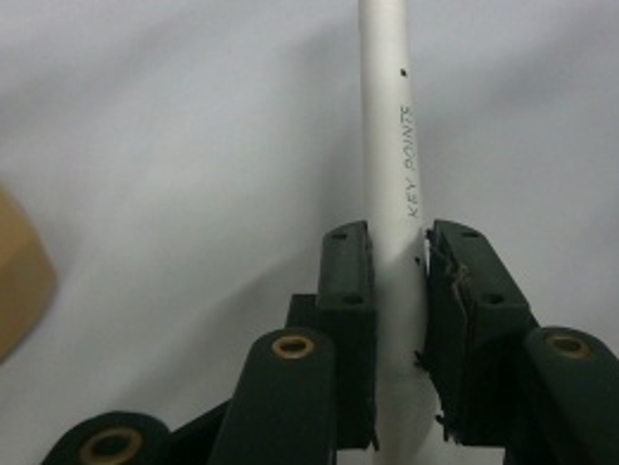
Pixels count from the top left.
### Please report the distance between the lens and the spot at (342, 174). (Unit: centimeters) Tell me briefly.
Approximately 15.2 centimeters.

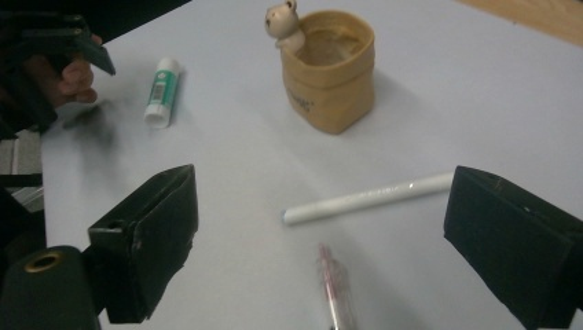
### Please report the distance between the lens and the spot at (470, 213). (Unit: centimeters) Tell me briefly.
Approximately 7.9 centimeters.

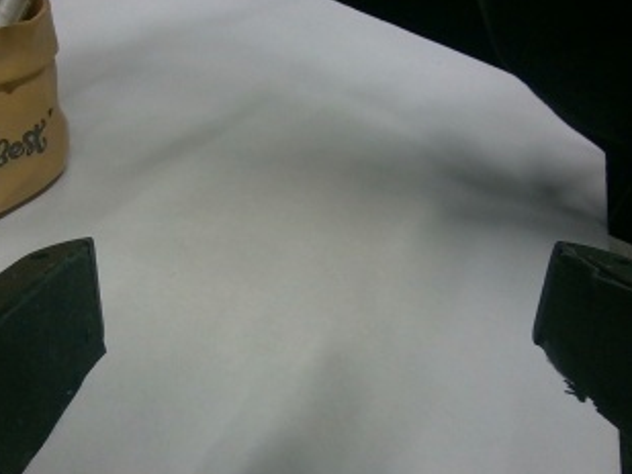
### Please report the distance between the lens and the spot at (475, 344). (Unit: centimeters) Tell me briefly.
Approximately 20.6 centimeters.

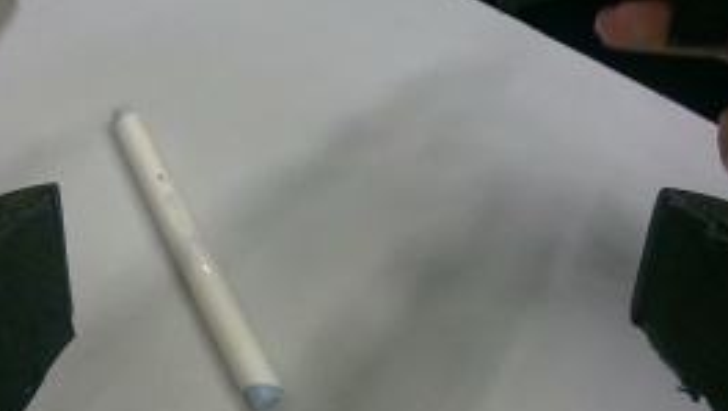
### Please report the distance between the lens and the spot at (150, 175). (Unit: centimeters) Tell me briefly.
Approximately 23.2 centimeters.

